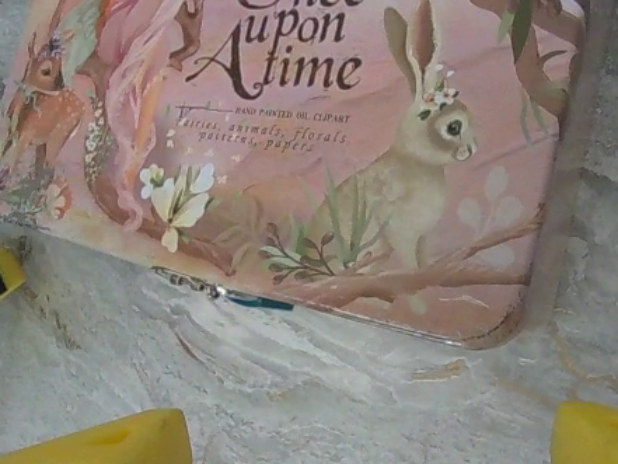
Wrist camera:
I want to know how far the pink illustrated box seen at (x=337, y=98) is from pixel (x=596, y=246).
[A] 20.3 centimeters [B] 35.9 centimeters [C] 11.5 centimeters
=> [C]
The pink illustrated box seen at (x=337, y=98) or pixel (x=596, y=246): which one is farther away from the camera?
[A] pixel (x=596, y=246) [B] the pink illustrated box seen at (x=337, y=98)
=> [A]
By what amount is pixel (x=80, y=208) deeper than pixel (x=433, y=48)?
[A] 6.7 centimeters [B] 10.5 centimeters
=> [A]
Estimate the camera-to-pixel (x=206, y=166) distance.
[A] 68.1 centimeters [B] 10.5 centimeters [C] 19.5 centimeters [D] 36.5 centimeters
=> [C]
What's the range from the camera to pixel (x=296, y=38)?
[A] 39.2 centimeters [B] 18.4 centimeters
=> [B]
